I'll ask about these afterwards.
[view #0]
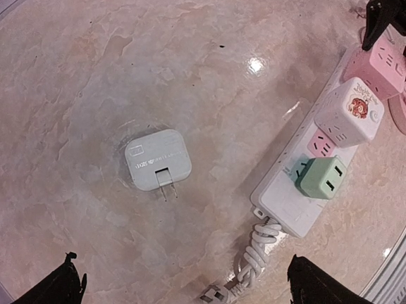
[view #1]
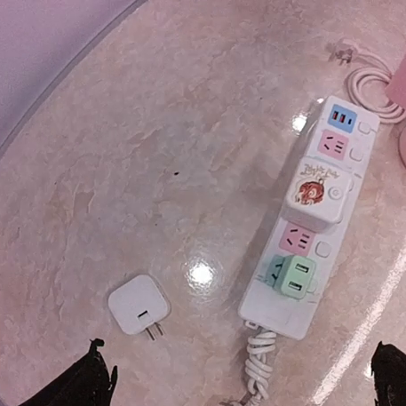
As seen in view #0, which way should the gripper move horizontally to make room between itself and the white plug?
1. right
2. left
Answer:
2
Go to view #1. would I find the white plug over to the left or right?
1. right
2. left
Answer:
2
